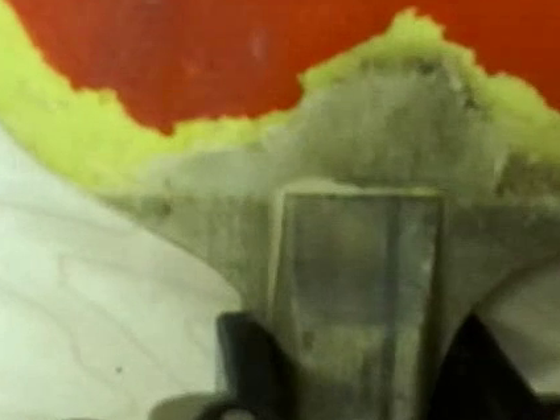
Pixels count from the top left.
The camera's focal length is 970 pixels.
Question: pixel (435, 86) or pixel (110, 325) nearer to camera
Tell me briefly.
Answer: Pixel (435, 86) is closest.

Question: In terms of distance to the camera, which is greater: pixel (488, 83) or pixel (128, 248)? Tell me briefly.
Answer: pixel (128, 248)

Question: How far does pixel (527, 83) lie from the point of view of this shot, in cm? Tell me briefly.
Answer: I'd say 13.9 centimeters.

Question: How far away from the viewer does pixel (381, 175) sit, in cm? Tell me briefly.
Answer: 14.3 centimeters, roughly.

